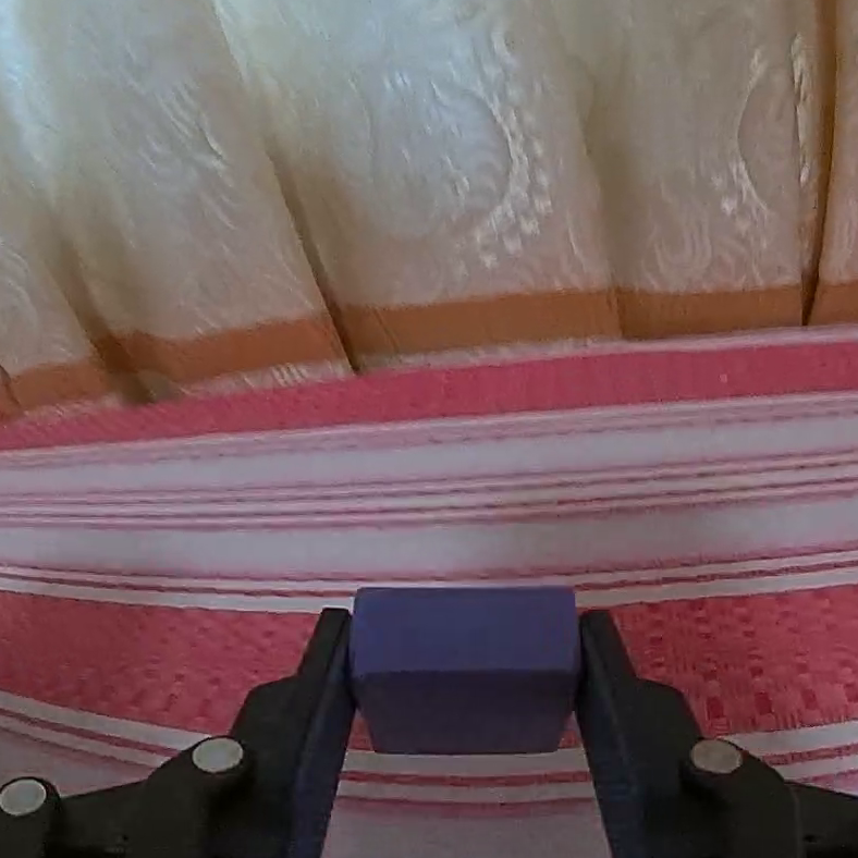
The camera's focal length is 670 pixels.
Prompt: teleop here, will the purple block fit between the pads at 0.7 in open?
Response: Nope

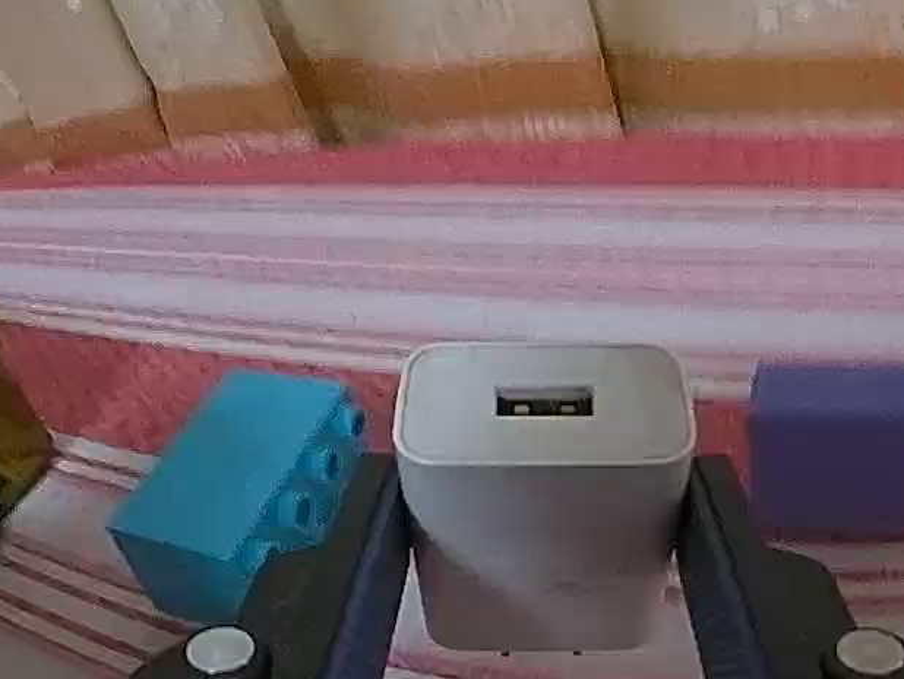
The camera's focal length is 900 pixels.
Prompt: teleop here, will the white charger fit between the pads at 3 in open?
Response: Yep

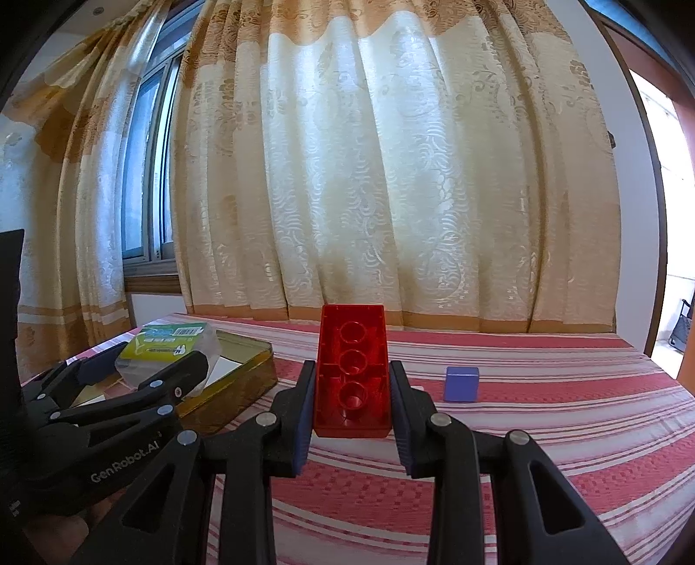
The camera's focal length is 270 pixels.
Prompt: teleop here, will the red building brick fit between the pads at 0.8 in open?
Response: Nope

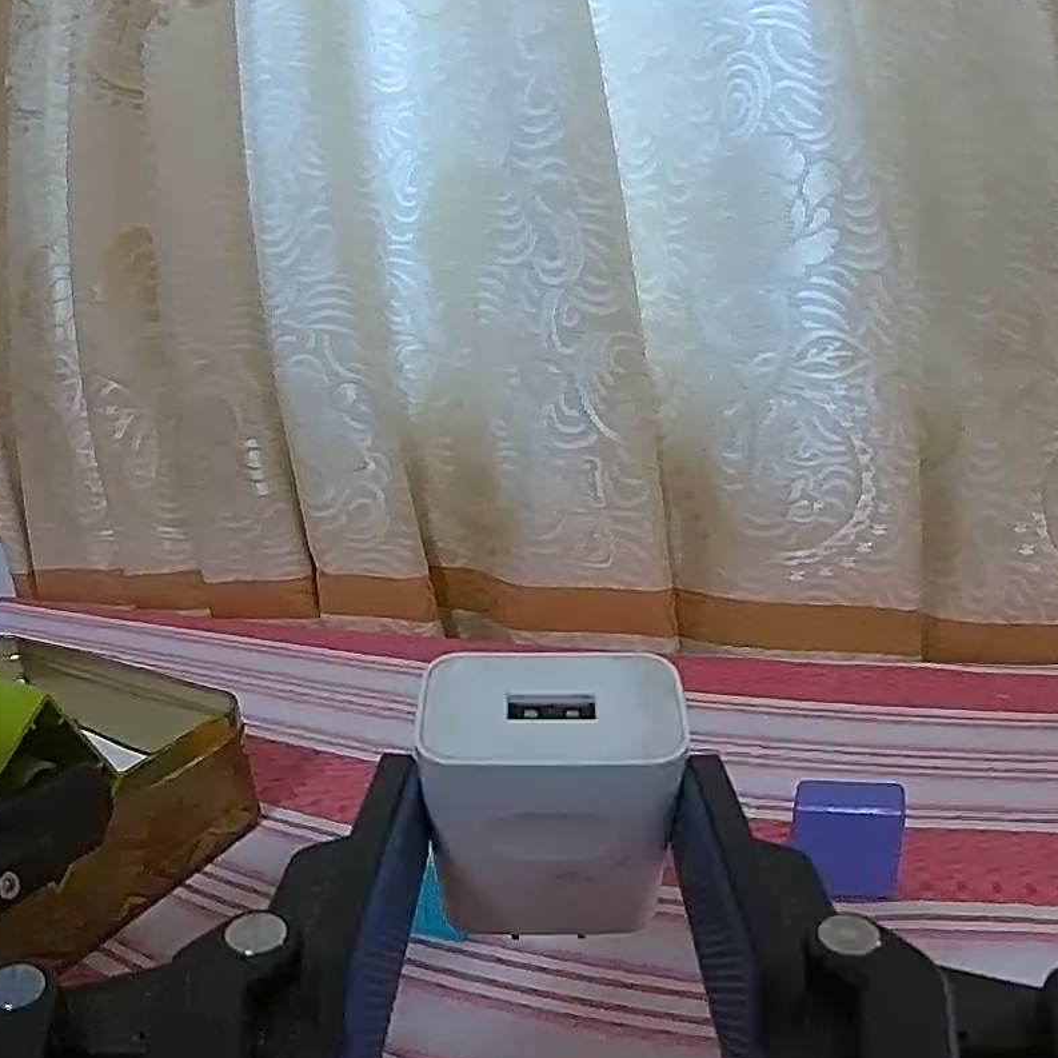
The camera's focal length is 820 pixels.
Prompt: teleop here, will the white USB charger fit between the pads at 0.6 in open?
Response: Nope

